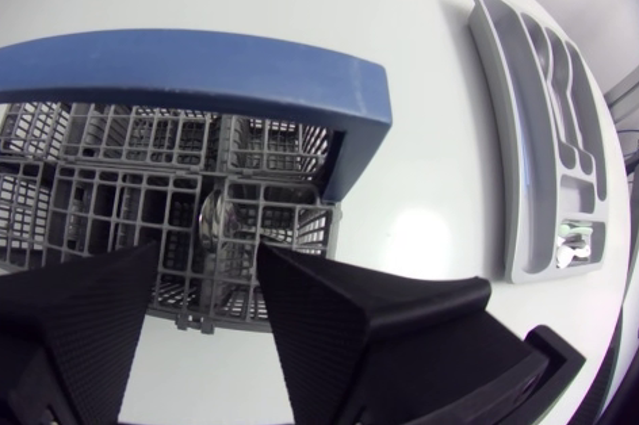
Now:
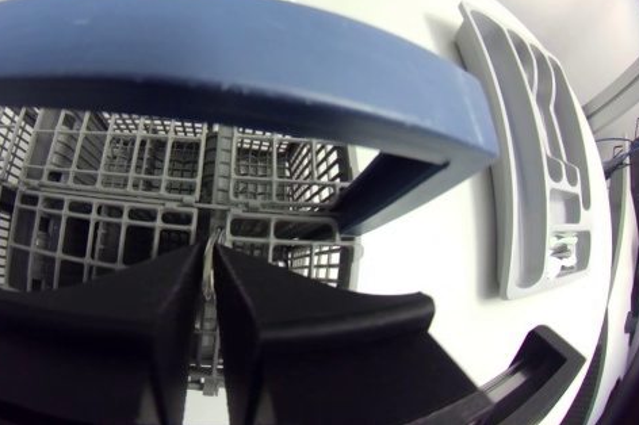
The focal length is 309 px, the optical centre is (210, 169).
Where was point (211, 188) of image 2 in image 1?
[216, 159]
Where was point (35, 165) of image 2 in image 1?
[72, 144]
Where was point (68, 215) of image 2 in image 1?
[99, 183]
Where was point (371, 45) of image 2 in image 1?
[267, 54]
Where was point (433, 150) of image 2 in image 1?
[328, 122]
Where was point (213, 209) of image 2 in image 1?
[215, 176]
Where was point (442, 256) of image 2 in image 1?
[447, 235]
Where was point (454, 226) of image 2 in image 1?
[460, 206]
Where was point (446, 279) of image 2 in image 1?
[450, 258]
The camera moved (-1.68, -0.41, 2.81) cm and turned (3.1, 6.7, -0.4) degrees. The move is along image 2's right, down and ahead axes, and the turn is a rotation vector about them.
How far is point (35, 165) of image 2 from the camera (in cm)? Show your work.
Match in image 1: (72, 144)
Lens distortion: too large to triangulate
Estimated depth: about 13.3 cm
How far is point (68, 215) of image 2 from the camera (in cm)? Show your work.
Match in image 1: (99, 183)
Lens distortion: too large to triangulate
Estimated depth: about 12.3 cm
